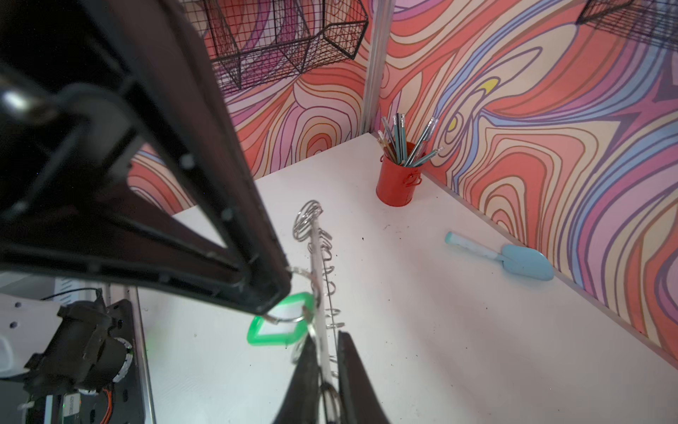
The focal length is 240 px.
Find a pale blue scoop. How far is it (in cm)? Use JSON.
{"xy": [523, 261], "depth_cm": 47.8}
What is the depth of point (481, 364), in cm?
37.8
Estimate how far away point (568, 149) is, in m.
0.425
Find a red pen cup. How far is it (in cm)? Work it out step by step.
Location: (399, 178)
Edge pixels: (379, 178), (414, 189)
Size in pixels = √((414 - 379)² + (189 - 178)²) = 37 px
True size ≈ 8.3 cm
Depth = focal length × true size / size in pixels = 240 × 8.3 / 37 = 53.8 cm
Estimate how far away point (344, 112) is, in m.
0.744
